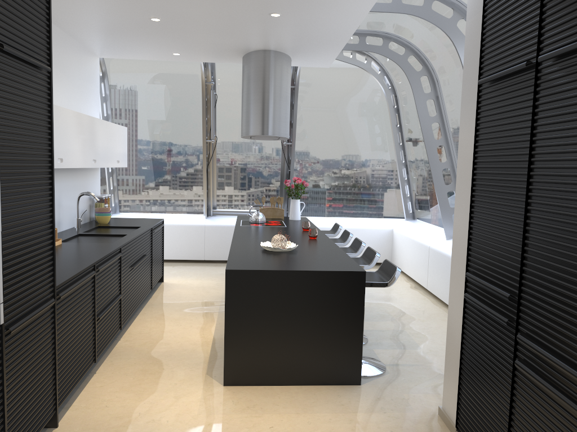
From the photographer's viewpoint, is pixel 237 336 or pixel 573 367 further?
pixel 237 336

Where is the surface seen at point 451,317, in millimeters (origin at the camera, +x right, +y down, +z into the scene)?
(1022, 637, 3131)

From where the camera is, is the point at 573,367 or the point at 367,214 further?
the point at 367,214

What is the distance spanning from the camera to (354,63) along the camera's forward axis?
695cm

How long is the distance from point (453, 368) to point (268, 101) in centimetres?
367

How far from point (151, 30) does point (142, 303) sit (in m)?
2.93

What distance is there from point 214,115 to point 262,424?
540cm

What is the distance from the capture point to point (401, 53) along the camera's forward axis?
655cm

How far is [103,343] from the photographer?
395 centimetres

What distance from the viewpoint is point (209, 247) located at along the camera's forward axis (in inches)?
315

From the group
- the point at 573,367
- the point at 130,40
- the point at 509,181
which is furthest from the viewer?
the point at 130,40

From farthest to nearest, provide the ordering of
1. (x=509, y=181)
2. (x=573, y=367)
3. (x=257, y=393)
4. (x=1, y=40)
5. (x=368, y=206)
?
(x=368, y=206), (x=257, y=393), (x=509, y=181), (x=1, y=40), (x=573, y=367)

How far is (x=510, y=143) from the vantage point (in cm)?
245

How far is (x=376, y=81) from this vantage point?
7.74 metres

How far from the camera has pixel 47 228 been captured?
9.17 ft

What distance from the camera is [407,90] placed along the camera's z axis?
730 cm

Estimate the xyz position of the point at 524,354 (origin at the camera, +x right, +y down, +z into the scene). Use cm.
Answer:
(107, 63, 227)

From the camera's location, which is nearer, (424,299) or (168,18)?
(168,18)

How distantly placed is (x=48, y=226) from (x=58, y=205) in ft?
8.21

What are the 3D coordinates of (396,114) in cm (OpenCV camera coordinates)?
(173, -162, 797)

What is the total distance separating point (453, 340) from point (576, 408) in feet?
4.11

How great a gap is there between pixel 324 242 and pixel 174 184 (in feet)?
13.3

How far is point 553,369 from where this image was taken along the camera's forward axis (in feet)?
6.69
